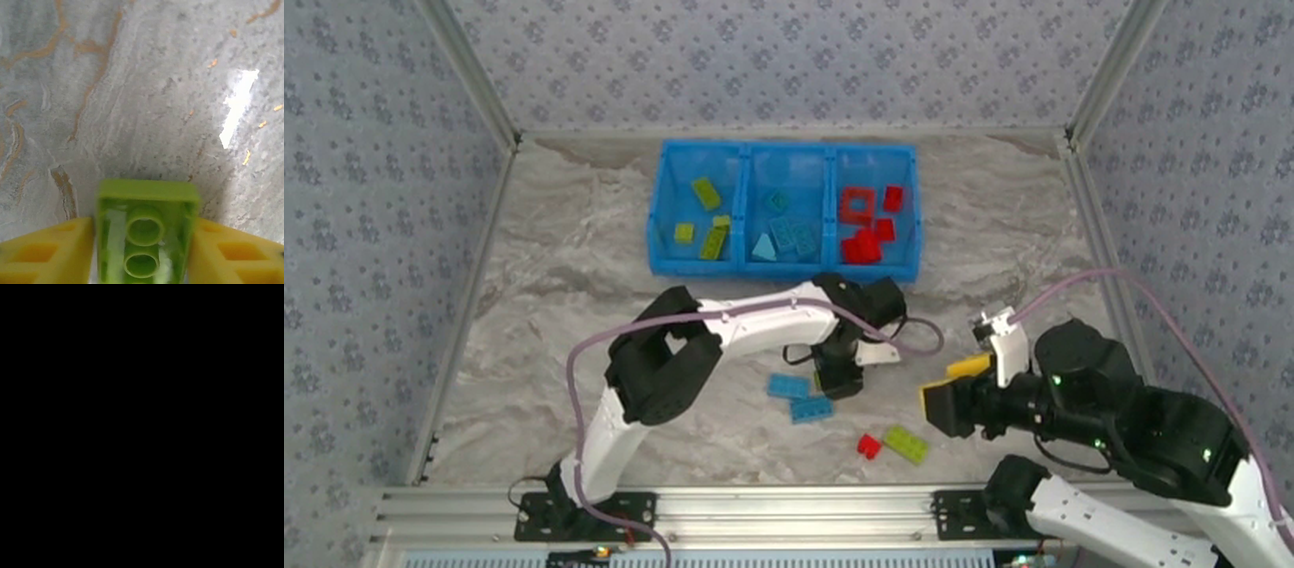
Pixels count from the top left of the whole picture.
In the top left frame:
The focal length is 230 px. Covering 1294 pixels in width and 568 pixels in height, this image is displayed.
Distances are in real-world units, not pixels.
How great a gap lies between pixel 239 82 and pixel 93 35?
1.79 inches

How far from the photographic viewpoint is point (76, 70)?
0.069 m

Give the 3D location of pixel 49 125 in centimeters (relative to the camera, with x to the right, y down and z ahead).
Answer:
(-3.1, -0.6, 7.6)

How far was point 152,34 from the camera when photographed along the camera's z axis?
0.066m

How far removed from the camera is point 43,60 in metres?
0.068

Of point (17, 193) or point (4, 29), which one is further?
point (17, 193)

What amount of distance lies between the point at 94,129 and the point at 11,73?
0.099 ft

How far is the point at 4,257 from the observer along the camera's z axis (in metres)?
0.059

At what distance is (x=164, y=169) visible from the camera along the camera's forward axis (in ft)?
0.271

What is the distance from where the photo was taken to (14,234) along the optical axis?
9.3cm

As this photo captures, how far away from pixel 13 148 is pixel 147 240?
0.182ft

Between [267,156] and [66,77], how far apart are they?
0.236 ft

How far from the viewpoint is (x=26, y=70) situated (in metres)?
0.069

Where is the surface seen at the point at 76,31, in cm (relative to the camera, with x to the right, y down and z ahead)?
(-1.9, -3.1, 6.5)

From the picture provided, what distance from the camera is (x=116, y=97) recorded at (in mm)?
72
